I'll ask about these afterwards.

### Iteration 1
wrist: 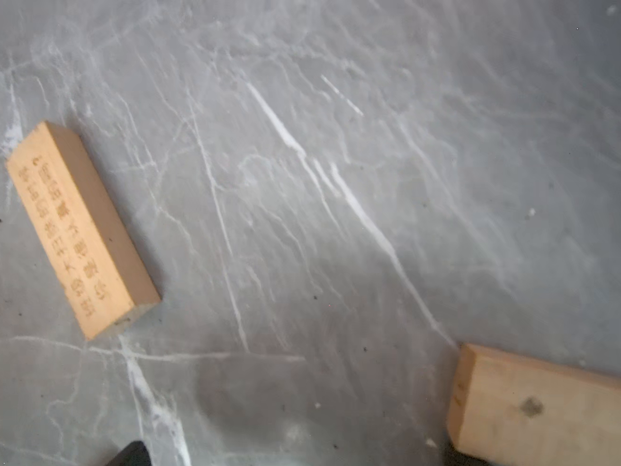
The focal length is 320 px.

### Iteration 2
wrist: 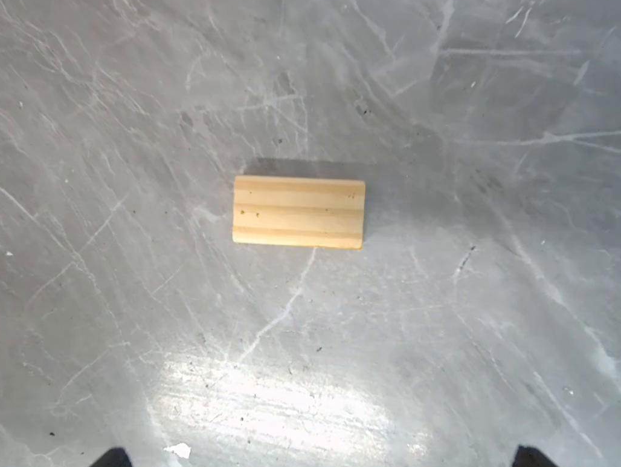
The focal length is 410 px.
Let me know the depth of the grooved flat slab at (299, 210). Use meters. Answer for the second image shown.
Maybe 0.184 m.

